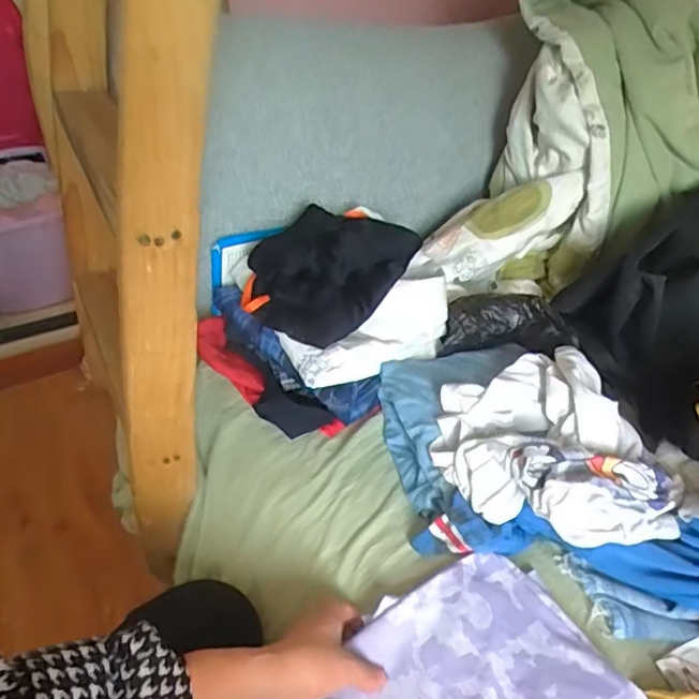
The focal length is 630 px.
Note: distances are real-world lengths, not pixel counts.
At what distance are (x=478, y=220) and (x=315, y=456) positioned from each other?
0.412 m

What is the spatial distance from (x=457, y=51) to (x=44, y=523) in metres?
1.165

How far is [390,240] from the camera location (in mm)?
829

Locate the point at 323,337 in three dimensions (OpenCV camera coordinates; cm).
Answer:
(-3.1, -1.5, 73.8)

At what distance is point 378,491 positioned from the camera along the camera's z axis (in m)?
0.706

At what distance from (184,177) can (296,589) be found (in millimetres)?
414

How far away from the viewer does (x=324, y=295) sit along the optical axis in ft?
2.464

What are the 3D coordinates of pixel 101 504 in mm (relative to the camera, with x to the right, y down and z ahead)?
(-491, 306, 1237)

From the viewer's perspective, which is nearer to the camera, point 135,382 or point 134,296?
point 134,296

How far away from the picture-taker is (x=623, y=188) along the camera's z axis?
862 mm

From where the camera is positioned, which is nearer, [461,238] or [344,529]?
[344,529]

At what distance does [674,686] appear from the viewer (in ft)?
1.811

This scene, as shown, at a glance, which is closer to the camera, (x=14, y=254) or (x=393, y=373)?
(x=393, y=373)

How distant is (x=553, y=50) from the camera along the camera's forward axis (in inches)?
34.44

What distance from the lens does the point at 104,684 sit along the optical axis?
1.283ft

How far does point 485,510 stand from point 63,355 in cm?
116.2

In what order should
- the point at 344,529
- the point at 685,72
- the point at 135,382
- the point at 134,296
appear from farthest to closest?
the point at 685,72 > the point at 344,529 > the point at 135,382 > the point at 134,296

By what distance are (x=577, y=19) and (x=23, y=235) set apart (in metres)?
1.137

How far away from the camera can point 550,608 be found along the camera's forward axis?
1.936 feet

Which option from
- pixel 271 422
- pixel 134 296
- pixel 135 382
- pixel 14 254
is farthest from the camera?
pixel 14 254

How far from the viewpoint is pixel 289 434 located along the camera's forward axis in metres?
0.752

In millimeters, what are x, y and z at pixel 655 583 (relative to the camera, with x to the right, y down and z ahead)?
(299, 229, 611)

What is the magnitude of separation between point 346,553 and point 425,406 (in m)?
0.188
